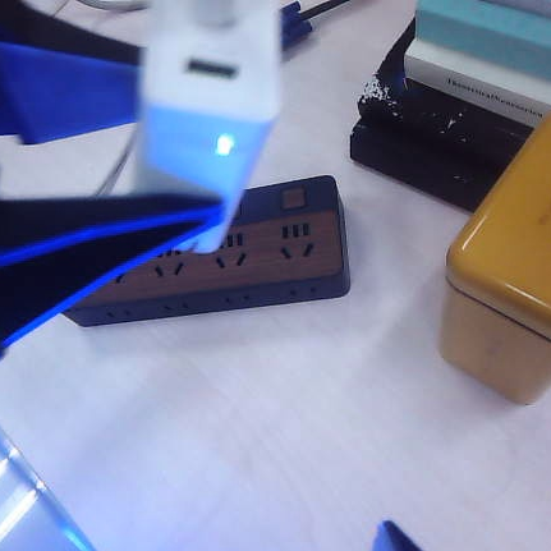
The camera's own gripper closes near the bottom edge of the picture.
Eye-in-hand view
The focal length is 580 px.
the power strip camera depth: 0.355m
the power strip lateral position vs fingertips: 0.050m right
